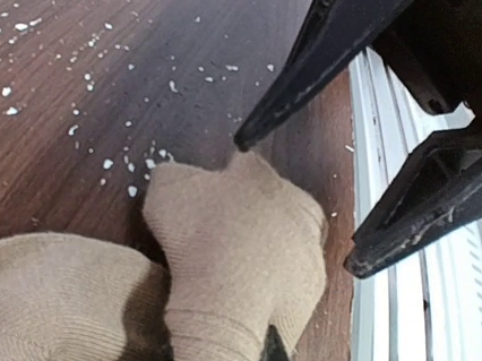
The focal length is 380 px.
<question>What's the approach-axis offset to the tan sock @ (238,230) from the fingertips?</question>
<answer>About 1.5 cm along the axis.</answer>
